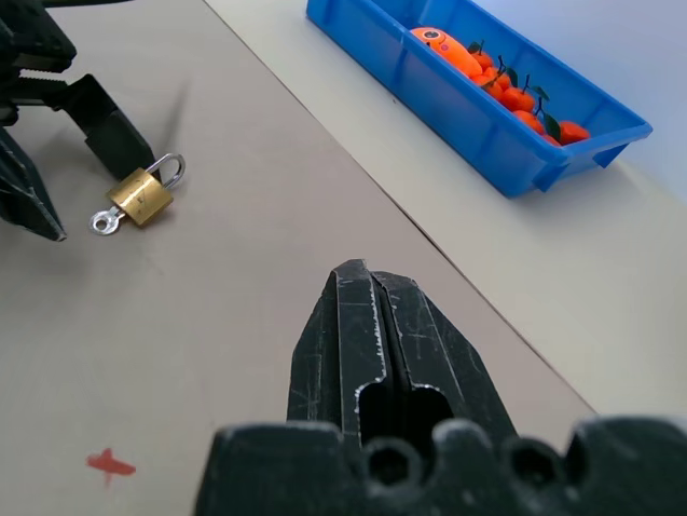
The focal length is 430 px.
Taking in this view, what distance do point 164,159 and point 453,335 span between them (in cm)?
23.1

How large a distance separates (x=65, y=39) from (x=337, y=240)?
16.8cm

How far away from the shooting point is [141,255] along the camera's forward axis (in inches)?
8.32

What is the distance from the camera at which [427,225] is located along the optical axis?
1.038ft

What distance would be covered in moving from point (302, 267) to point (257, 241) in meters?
0.03

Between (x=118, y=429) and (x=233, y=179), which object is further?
(x=233, y=179)

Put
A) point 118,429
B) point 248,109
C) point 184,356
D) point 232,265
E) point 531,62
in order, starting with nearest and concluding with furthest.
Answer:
point 118,429 < point 184,356 < point 232,265 < point 248,109 < point 531,62

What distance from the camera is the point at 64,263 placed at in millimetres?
193

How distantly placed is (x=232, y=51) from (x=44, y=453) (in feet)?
1.18

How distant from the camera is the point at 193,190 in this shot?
9.98 inches

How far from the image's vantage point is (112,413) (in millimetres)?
160

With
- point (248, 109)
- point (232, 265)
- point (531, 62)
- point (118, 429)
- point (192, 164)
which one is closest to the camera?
point (118, 429)

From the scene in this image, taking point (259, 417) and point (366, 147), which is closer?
point (259, 417)

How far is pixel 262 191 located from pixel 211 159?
0.131ft

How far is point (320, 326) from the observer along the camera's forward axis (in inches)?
2.79

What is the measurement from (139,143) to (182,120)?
0.07m

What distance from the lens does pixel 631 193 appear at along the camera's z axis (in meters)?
0.49

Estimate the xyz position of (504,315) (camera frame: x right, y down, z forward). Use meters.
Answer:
(0.103, 0.037, 0.278)

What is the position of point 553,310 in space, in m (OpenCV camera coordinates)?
(0.145, 0.036, 0.298)

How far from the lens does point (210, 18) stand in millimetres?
427

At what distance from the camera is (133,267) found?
205 mm

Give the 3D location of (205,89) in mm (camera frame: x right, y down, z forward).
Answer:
(-108, -132, 333)

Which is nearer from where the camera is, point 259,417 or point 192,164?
point 259,417
